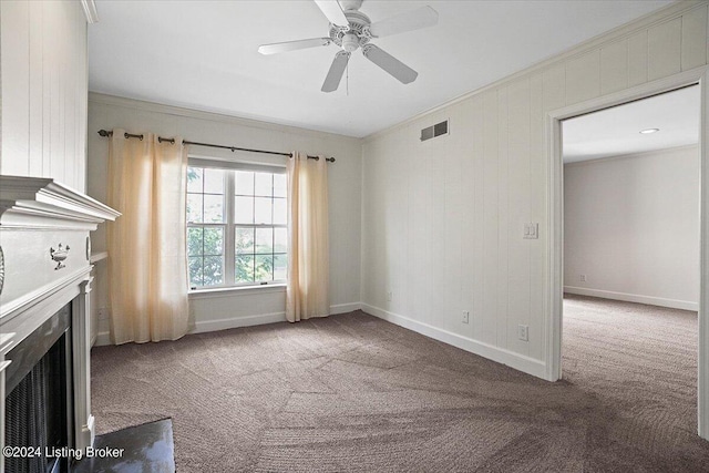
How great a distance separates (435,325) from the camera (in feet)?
12.8

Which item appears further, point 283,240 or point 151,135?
point 283,240

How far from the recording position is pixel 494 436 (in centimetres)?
202

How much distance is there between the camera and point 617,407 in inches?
92.9

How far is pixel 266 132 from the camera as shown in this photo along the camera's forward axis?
4.44 metres

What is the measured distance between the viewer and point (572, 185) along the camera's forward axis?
22.5 ft

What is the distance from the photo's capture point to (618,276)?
6250 mm

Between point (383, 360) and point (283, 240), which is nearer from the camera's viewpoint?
point (383, 360)

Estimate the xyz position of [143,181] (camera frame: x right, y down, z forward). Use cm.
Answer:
(-216, -57, 364)

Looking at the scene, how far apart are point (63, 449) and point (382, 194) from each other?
387 cm

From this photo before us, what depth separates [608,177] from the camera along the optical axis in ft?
20.9

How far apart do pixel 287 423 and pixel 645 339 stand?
13.1 ft

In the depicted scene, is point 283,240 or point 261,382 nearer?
point 261,382

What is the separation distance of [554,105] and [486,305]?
1769 millimetres

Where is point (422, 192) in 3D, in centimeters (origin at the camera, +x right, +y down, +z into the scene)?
(78, -51, 407)

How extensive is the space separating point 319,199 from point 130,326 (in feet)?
8.26

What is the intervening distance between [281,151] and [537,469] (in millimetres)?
4005

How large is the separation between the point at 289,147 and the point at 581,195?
18.2ft

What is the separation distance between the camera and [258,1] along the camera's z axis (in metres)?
2.09

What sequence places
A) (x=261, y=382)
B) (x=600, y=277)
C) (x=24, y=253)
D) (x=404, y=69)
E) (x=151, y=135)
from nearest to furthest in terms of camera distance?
1. (x=24, y=253)
2. (x=404, y=69)
3. (x=261, y=382)
4. (x=151, y=135)
5. (x=600, y=277)

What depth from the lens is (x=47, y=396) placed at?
1.50 meters

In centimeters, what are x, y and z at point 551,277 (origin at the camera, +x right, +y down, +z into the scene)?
(153, 32, 277)

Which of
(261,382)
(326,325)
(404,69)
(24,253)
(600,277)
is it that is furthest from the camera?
(600,277)
